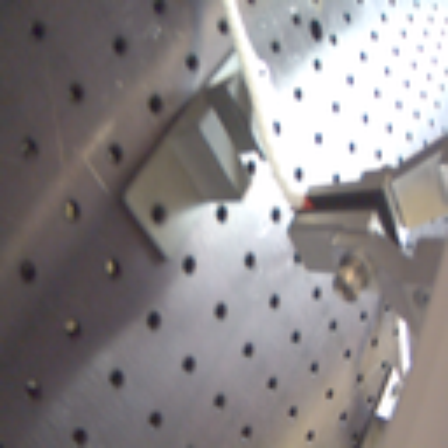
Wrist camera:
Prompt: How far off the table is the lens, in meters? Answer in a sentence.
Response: The lens's height over the table is 0.141 m.

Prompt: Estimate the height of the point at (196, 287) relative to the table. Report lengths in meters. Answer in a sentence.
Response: Relative to the table, the height of the point at (196, 287) is 0.000 m.

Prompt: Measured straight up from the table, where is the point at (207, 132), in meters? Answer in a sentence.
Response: Measured up from the table, the point at (207, 132) is at 0.028 m.

